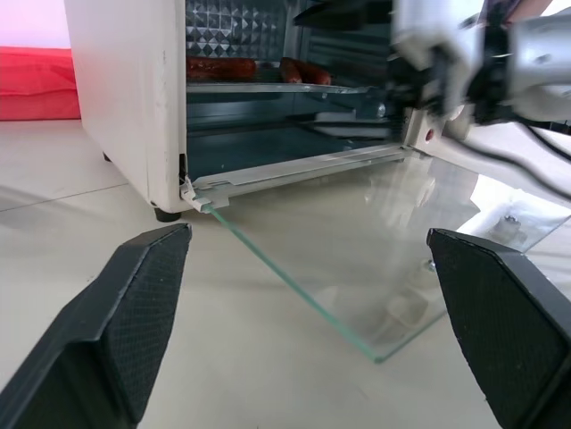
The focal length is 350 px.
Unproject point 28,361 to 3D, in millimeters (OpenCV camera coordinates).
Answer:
(-40, 23, 55)

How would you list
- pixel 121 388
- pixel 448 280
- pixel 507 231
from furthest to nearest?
pixel 507 231, pixel 448 280, pixel 121 388

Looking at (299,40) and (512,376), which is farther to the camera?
(299,40)

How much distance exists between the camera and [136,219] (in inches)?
11.13

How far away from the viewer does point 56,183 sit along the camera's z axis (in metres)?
0.32

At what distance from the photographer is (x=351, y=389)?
6.09 inches

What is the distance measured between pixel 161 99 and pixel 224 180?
65mm

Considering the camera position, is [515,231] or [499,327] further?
[515,231]

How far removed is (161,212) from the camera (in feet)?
0.88

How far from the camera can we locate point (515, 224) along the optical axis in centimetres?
31.3

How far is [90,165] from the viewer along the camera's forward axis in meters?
0.36

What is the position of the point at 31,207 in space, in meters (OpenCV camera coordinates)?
(-0.208, -0.007, 0.286)

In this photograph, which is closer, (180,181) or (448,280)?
(448,280)

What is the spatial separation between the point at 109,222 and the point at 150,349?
233mm

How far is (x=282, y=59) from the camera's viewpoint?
1.707ft

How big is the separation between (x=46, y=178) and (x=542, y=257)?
43.8 cm

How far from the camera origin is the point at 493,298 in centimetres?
7.2

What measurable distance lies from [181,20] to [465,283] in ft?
0.65

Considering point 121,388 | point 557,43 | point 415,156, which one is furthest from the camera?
point 415,156

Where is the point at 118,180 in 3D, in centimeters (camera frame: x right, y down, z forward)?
(-16.0, -3.3, 33.5)

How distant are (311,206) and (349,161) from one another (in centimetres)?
5.2

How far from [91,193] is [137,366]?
290mm

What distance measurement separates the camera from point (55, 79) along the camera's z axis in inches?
16.20
